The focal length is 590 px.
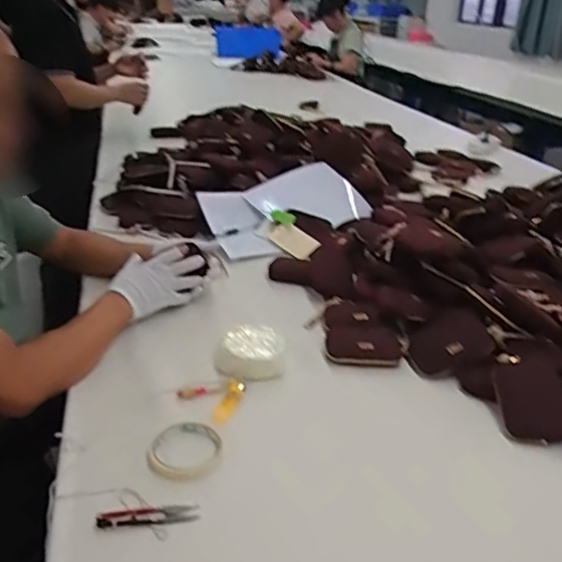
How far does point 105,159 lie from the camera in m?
2.20

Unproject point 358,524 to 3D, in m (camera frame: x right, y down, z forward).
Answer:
(0.089, 0.280, 0.677)

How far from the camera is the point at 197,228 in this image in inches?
52.51

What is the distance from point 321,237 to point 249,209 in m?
0.18

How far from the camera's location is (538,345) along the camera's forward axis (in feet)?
2.83

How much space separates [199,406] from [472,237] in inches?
27.63

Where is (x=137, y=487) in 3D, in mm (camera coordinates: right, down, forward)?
(-165, 238, 681)

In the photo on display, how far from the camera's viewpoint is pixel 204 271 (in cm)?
104.6

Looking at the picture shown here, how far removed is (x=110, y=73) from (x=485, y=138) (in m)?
1.46

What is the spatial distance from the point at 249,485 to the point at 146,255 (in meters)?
0.51

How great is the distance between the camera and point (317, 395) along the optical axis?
2.719 ft

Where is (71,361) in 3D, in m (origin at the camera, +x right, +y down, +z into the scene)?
(-0.300, 0.116, 0.844)

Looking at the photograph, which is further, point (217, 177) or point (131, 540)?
point (217, 177)

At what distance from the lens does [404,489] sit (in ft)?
2.37

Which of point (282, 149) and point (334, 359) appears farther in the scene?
point (282, 149)

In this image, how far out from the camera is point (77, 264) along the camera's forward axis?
114.7 cm

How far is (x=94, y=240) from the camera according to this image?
3.704 ft

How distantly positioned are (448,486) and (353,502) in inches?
5.06

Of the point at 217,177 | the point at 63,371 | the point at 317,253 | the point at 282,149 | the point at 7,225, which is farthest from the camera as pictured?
the point at 282,149

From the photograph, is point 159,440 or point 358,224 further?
point 358,224

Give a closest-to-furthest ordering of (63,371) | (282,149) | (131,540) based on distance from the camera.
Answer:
(131,540) → (63,371) → (282,149)

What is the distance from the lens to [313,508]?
682 millimetres

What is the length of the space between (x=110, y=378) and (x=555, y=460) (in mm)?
606
